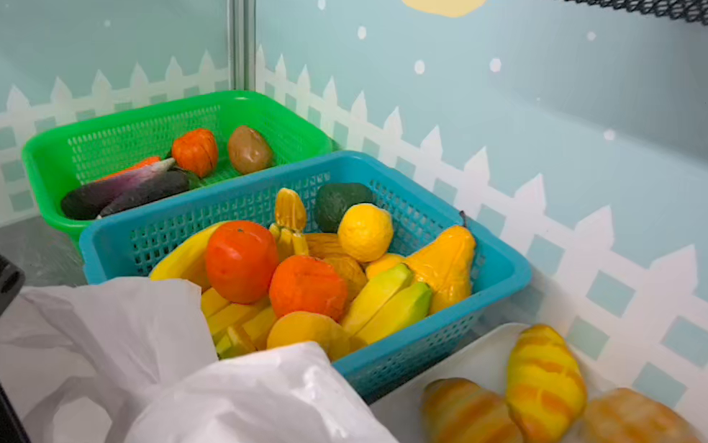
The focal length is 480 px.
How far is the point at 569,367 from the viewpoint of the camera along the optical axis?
474mm

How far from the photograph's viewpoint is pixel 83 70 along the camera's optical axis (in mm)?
636

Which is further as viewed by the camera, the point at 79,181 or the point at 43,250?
the point at 79,181

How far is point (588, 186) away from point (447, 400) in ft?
0.693

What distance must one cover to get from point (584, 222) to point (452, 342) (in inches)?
5.91

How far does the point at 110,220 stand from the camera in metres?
0.445

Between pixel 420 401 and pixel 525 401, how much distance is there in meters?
0.082

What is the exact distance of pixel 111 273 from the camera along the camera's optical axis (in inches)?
17.29

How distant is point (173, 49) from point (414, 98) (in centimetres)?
39.3

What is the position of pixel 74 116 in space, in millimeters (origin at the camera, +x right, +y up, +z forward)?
(-421, 150, 654)

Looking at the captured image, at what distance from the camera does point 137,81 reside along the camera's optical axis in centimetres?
69.9

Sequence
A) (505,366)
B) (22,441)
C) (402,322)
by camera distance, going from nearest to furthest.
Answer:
(22,441) → (402,322) → (505,366)

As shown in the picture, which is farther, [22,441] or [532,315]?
[532,315]

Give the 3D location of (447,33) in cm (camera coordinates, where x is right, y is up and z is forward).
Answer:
(8.7, 18.0, 53.2)

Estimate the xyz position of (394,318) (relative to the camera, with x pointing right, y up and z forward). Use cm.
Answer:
(2.9, -7.8, 43.4)

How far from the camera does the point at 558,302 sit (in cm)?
52.3

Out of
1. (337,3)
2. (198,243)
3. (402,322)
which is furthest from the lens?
(337,3)

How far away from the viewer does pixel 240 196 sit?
525mm

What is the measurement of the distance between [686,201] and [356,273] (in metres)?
0.263

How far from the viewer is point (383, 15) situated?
23.00 inches

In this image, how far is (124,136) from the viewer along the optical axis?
668 mm

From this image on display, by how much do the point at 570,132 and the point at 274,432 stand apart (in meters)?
0.433

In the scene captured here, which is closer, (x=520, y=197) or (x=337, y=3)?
(x=520, y=197)
